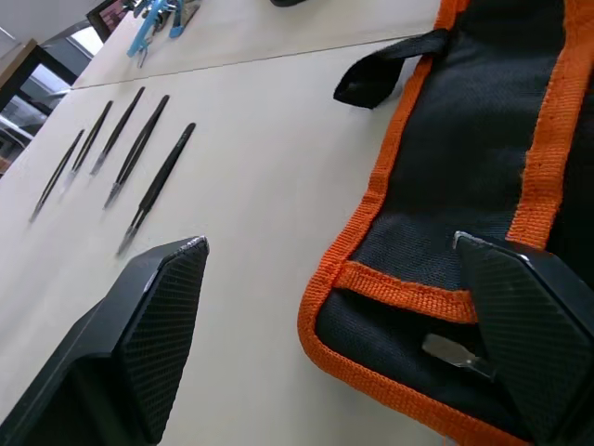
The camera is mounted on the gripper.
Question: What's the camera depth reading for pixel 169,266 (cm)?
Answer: 7.4 centimeters

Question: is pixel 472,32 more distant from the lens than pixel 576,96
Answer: yes

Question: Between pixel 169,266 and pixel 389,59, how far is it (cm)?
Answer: 13.3 centimeters

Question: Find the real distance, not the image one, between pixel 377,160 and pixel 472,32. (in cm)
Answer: 7.1 centimeters

